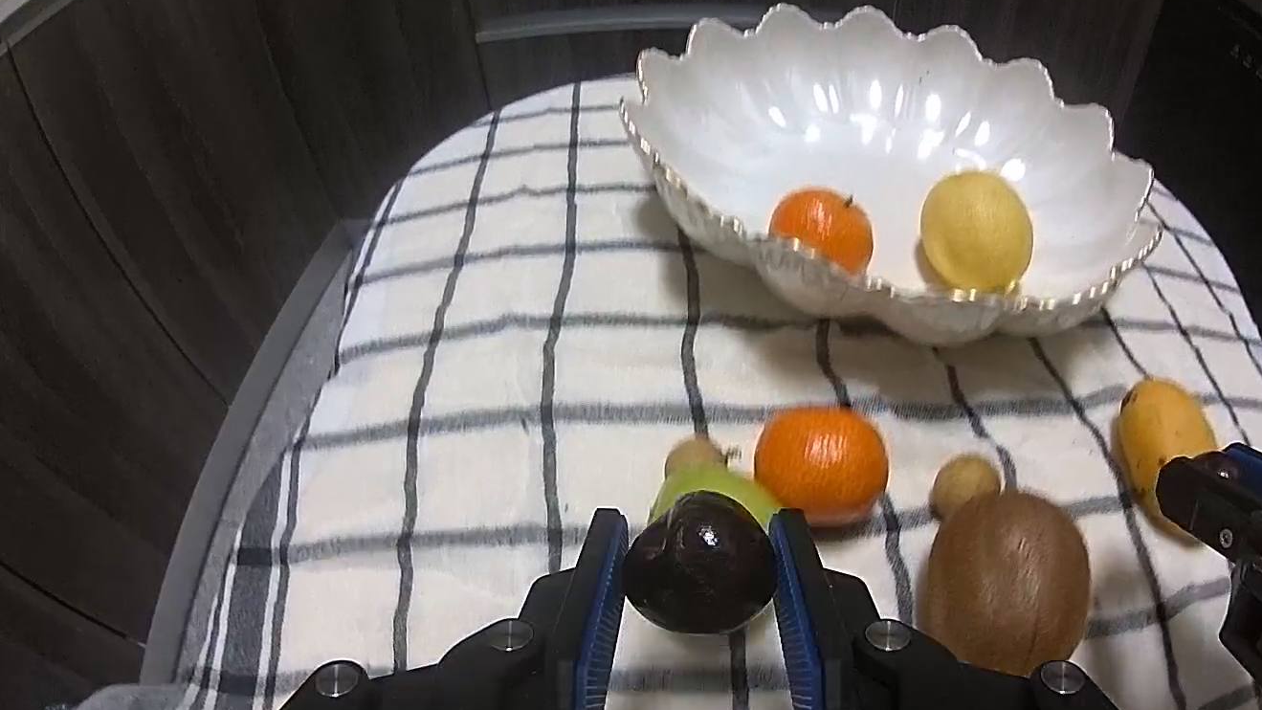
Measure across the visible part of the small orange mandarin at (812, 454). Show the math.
Actual size ≈ 4.3 cm
Edges: (767, 424), (877, 497)
Apparent size = √((877 − 767)² + (497 − 424)²) = 132 px
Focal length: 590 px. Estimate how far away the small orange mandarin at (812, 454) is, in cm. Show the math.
Depth = focal length × actual size / apparent size = 590 × 4.3 / 132 = 19.2 cm
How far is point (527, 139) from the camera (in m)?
0.37
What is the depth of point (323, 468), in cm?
21.4
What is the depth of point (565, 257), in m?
0.29
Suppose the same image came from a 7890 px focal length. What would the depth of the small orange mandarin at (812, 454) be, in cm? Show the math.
Depth = focal length × actual size / apparent size = 7890 × 4.3 / 132 = 257.0 cm
